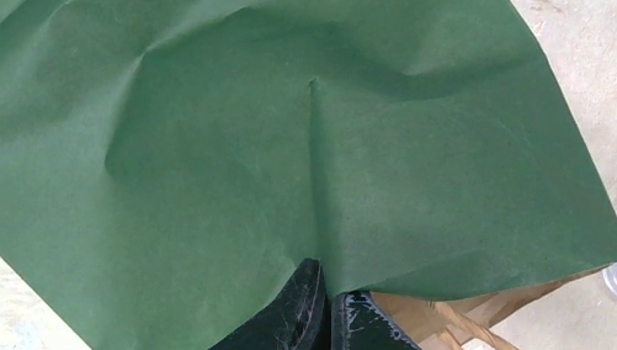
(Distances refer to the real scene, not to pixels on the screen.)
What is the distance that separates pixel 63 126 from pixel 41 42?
0.042 m

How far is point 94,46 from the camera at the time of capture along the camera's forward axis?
0.263 m

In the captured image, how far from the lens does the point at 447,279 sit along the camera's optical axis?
0.122 m

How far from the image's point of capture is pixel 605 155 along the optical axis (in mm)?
325

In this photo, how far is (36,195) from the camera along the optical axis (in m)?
0.257

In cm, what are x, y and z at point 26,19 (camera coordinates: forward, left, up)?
(27.0, 13.6, 7.6)

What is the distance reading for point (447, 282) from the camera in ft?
0.401

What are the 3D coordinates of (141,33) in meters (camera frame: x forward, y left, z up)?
(0.259, 0.078, 0.066)

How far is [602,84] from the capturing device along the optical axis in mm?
320

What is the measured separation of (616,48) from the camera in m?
0.318

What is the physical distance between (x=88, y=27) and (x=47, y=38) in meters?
0.021

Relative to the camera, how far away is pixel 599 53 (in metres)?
0.319

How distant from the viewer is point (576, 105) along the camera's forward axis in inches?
12.71

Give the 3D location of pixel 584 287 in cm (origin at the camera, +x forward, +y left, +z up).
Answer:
(33.2, -18.2, -7.4)

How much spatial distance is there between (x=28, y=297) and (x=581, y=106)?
1.211 feet
